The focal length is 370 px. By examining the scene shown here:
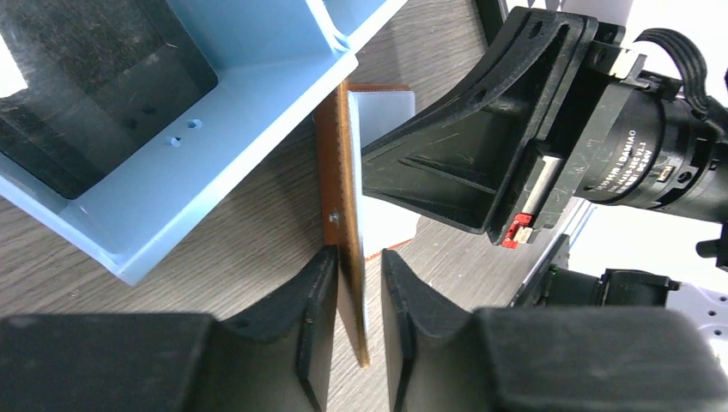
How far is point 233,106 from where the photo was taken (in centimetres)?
10.6

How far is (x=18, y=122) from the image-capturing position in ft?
0.352

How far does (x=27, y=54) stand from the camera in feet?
0.350

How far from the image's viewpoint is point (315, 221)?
0.200 m

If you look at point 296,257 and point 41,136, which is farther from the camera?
point 296,257

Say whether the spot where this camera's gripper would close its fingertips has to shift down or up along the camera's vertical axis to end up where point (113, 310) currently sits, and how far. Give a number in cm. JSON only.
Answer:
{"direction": "down", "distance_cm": 2.0}

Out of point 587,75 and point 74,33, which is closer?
point 74,33

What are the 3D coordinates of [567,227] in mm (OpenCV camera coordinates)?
(327, 33, 590)

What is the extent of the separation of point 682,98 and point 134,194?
22.0 centimetres

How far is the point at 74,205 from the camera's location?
108 millimetres

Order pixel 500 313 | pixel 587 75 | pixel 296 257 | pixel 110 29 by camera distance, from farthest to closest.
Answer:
pixel 296 257 → pixel 587 75 → pixel 110 29 → pixel 500 313

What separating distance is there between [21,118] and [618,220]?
0.851 metres

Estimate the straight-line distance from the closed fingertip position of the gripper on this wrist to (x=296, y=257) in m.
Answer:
0.055

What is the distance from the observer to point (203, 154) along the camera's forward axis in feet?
0.296

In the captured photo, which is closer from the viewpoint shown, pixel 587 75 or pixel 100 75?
pixel 100 75

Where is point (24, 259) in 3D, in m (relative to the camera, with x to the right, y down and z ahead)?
(-0.105, 0.016, 0.114)

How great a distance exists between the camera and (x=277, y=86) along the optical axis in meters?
0.100

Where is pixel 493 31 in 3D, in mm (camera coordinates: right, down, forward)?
(103, -140, 293)

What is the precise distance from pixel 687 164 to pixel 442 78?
155 millimetres

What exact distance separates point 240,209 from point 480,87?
0.119 m

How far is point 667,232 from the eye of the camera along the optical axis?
663 millimetres

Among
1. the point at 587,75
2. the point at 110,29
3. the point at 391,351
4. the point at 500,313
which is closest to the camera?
the point at 500,313

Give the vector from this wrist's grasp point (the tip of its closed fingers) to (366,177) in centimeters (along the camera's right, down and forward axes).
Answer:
(0.4, -3.3, 3.8)

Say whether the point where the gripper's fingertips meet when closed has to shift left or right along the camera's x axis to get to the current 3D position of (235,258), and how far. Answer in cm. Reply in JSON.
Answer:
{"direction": "left", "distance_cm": 5.5}

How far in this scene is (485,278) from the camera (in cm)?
37.5

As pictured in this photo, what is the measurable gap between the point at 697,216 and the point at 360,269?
0.176 metres
